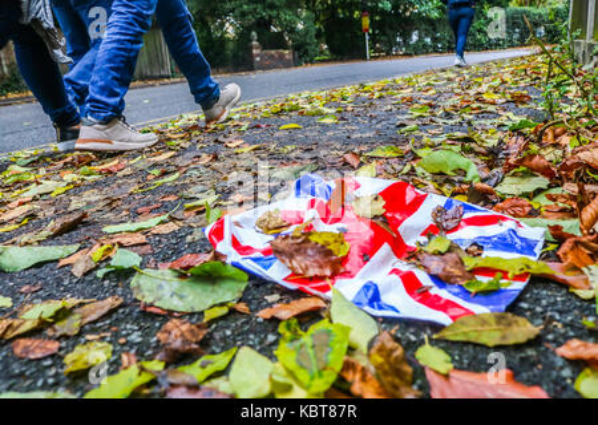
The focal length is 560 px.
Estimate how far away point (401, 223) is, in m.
1.097
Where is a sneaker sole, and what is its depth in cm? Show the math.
Location: (109, 145)
Opposite edges: (75, 145), (153, 145)
Size in pixels = 153 - 75 = 78 px
Physical size: about 27.0 cm
Distance from the camera = focal length * physical size / size in pixels = 560 * 27.0 / 78 = 193.8 cm
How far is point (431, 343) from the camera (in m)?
0.856
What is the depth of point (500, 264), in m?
0.946
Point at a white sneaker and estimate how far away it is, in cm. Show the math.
Location: (112, 137)
Opposite edges: (79, 136), (157, 138)
Size in pixels = sqrt((157 - 79)^2 + (138 - 136)^2) = 78 px
Physical size: about 27.5 cm
Distance from the camera = focal length * physical size / size in pixels = 560 * 27.5 / 78 = 197.4 cm
